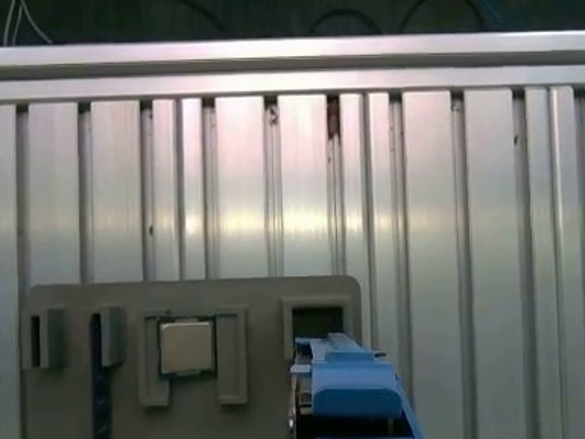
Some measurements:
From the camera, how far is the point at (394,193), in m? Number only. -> 0.391
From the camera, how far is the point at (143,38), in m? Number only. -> 1.281
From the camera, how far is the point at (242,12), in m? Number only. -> 1.285
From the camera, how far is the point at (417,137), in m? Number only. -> 0.393
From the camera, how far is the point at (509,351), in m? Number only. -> 0.373
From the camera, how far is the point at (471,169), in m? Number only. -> 0.390
